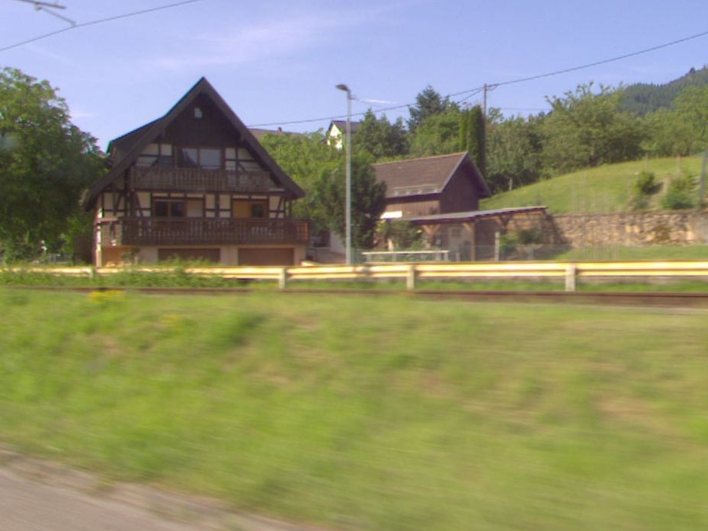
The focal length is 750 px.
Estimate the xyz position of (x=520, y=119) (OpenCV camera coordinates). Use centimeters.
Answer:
(1546, -1292, 6755)

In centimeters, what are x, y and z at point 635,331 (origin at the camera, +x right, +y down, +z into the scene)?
(236, 53, 600)

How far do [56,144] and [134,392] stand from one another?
43.8m

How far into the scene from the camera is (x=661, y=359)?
5496 mm

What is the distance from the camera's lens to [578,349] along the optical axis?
19.9ft

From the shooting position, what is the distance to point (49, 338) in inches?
375

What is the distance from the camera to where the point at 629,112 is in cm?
5243

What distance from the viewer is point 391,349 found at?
6858 mm

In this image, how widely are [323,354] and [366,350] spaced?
1.52 feet

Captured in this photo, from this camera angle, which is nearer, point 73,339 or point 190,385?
point 190,385

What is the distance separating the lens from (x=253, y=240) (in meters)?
37.3

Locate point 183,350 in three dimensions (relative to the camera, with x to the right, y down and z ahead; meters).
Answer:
(-1.77, 0.87, 8.34)

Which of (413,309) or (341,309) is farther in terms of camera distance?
(341,309)

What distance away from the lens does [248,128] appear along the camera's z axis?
39.6m

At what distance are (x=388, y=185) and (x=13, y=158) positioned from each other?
23.1m

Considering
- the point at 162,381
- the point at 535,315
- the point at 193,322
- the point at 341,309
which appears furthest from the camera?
the point at 193,322

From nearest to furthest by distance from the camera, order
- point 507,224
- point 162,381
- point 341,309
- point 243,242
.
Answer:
1. point 162,381
2. point 341,309
3. point 507,224
4. point 243,242

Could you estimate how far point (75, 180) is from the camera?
4739 cm

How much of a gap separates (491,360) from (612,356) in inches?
40.0

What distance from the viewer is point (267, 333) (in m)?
8.12

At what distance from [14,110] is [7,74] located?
6.80 metres

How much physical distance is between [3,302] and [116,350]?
4.17 m
